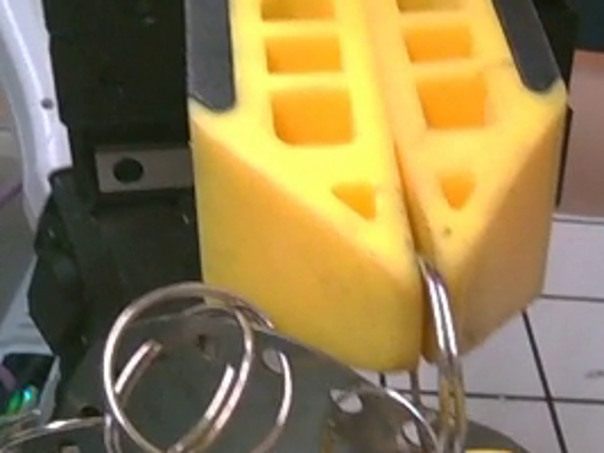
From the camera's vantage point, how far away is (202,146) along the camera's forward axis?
11.1 centimetres

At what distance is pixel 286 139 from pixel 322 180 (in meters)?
0.014

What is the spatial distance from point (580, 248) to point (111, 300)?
408mm

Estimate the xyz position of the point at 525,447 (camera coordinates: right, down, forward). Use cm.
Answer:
(12.6, 12.3, 49.8)

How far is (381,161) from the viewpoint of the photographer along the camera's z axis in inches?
4.24

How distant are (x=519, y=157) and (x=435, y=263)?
2.0cm

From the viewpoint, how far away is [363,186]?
10.6 cm

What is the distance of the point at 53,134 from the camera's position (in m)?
0.410

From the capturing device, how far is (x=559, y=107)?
116mm

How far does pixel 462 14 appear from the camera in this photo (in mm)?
127

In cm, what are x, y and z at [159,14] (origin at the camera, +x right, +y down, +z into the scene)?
(-2.5, -3.8, 15.9)

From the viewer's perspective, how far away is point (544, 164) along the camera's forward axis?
115mm

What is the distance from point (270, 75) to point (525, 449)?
16.70 inches

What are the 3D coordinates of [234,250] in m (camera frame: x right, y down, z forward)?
(-0.008, 0.003, 0.115)

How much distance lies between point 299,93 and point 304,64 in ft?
0.034

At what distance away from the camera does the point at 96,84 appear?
165 mm

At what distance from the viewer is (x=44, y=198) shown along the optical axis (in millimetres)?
405

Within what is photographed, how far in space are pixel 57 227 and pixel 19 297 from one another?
0.201 meters
